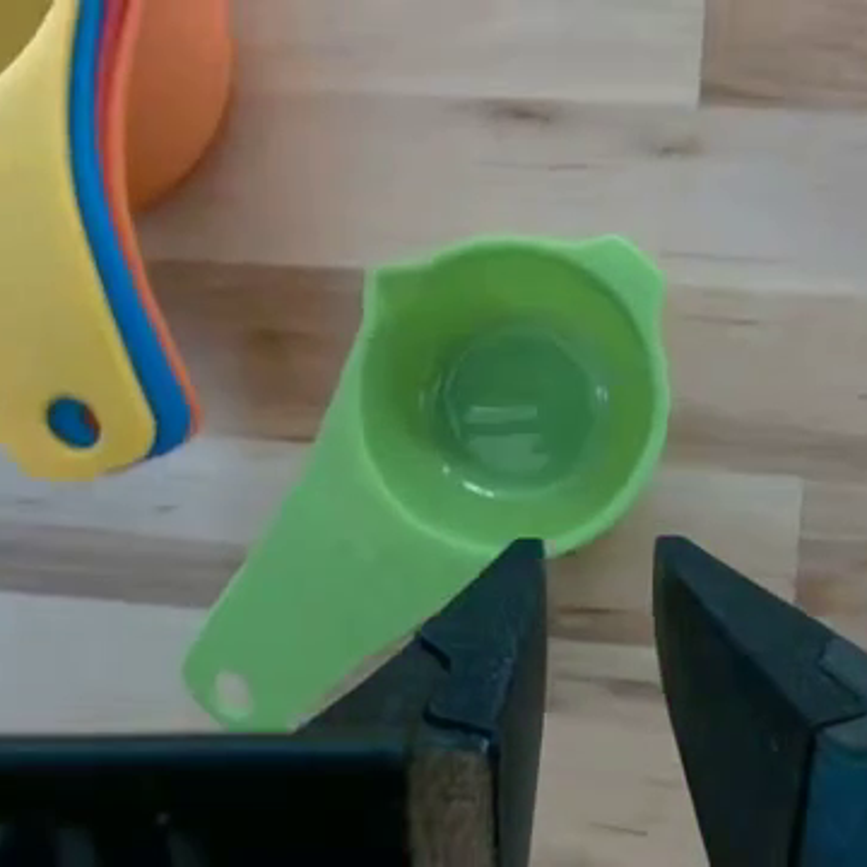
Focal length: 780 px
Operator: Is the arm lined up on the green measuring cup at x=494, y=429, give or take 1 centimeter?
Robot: No.
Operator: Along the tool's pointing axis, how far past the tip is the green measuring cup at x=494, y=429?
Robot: 78 millimeters.
